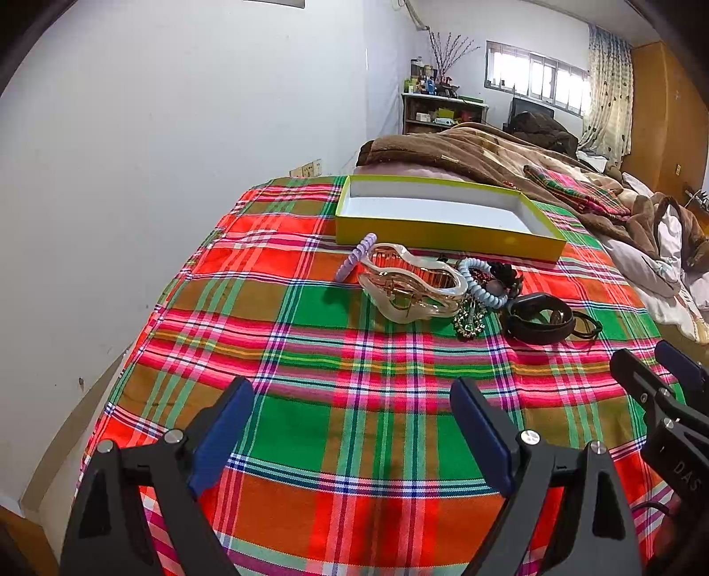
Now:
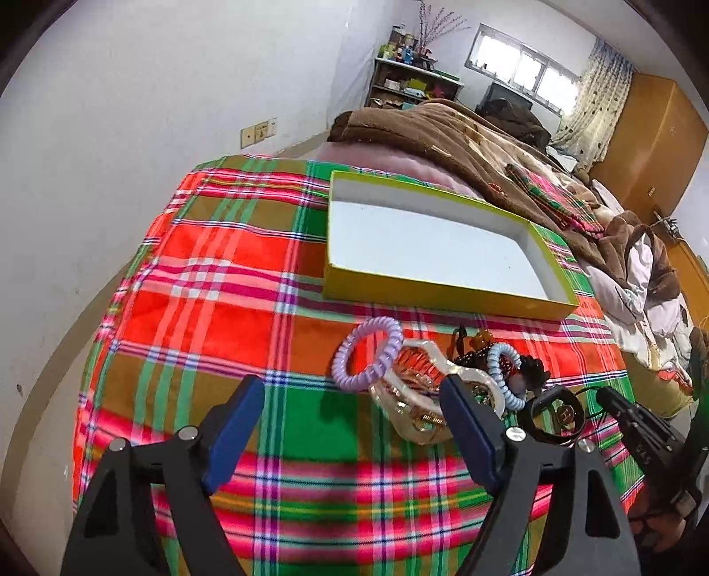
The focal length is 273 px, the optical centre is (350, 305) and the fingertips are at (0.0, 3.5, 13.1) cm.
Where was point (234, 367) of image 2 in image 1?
[270, 277]
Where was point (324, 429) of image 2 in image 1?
[324, 308]
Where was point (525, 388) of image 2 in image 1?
[502, 290]
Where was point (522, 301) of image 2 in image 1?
[501, 234]
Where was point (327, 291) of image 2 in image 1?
[339, 239]
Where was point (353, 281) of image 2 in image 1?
[354, 227]
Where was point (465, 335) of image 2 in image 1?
[447, 259]
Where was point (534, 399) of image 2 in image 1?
[512, 298]
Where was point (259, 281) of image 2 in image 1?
[294, 237]
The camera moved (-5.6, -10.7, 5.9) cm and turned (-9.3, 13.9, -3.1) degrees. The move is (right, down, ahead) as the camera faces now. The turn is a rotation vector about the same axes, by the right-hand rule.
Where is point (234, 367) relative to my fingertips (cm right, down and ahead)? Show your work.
Same point in image 1: (270, 277)
Lens distortion: small
With the camera's turn undone = (270, 277) rotated by (9.3, -13.9, 3.1) degrees = (190, 218)
Shift in y = 218 − 367 = -149 px
Pixels from centre = 218 − 305 = -87 px
Depth = (focal length × move down − pixels from centre × move ahead) ÷ shift = (273 × (-10.7) − (-87) × 5.9) ÷ (-149) = (-2921.1 − (-513.3)) ÷ (-149) = -2407.8 ÷ (-149) = 16.2 cm
Right of the camera ≈ -7.5 cm
Down from the camera ≈ 4.0 cm
From the fingertips = (right, down, depth) − fingertips = (-7.5, 4.0, 16.2) − (0.0, 3.5, 13.1) = (-7.5, 0.5, 3.1) cm
Between the fingers? no
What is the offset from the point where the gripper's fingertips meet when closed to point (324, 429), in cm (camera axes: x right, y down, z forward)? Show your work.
Same point in image 1: (324, 308)
Lens distortion: small
With the camera's turn undone = (324, 308) rotated by (9.3, -13.9, 3.1) degrees = (254, 259)
Shift in y = 259 − 429 = -170 px
Pixels from centre = 259 − 305 = -46 px
Depth = (focal length × move down − pixels from centre × move ahead) ÷ shift = (273 × (-10.7) − (-46) × 5.9) ÷ (-170) = (-2921.1 − (-271.4)) ÷ (-170) = -2649.7 ÷ (-170) = 15.6 cm
Right of the camera ≈ -1.6 cm
Down from the camera ≈ 7.6 cm
From the fingertips = (right, down, depth) − fingertips = (-1.6, 7.6, 15.6) − (0.0, 3.5, 13.1) = (-1.6, 4.1, 2.5) cm
Between the fingers? no
